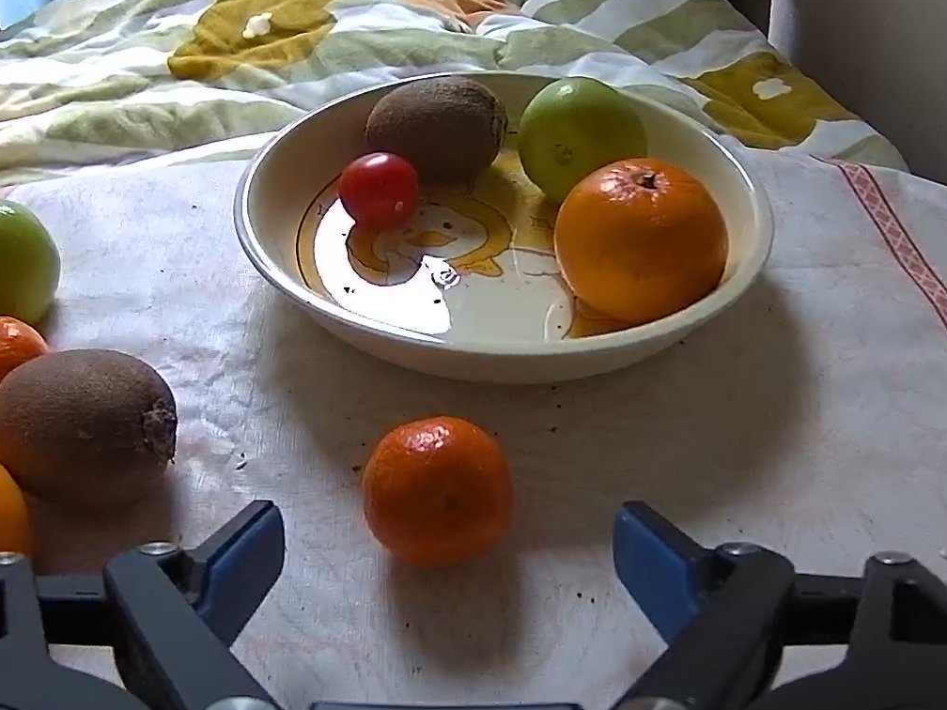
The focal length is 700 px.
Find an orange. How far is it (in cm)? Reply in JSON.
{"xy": [435, 488], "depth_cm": 16.2}
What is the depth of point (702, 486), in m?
0.191
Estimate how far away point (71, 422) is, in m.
0.173
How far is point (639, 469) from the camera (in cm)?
19.6
